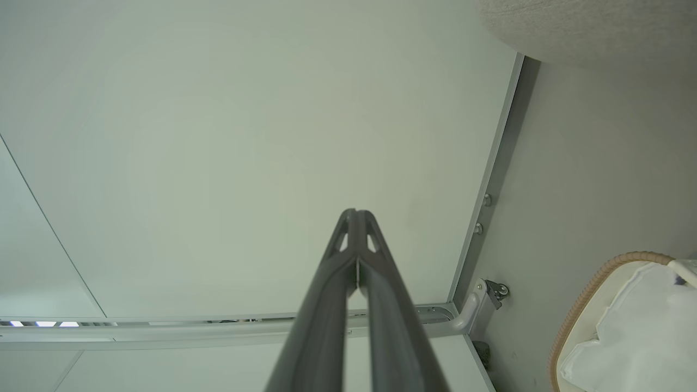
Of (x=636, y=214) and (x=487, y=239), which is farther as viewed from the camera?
(x=487, y=239)

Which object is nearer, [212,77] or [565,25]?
[565,25]

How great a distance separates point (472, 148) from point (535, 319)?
44.0 centimetres

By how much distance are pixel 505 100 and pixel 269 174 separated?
0.584 metres

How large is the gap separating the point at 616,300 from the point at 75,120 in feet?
3.271

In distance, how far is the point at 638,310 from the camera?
12.73 inches

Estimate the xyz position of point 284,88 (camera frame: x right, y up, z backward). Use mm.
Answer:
(-137, 230, -573)

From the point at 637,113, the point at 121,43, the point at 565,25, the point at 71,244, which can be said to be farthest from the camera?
the point at 71,244

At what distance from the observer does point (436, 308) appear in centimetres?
92.1

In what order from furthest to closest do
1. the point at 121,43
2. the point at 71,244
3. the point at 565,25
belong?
the point at 71,244
the point at 121,43
the point at 565,25

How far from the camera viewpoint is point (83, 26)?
0.470 metres

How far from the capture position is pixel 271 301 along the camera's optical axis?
84.8 centimetres

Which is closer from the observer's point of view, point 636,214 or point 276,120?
point 636,214

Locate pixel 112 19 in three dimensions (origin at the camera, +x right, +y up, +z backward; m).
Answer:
(-0.440, 0.330, -0.473)

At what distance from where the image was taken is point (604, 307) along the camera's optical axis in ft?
1.132

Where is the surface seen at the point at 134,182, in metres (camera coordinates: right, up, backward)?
(-0.506, 0.031, -0.619)

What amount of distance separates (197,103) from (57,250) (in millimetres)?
568

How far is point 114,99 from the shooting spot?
53.6 cm

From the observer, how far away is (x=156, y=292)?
782mm

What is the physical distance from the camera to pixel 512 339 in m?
0.708

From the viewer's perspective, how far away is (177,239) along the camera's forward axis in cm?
70.6

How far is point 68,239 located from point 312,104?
72.6 centimetres

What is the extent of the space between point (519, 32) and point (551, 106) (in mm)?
418
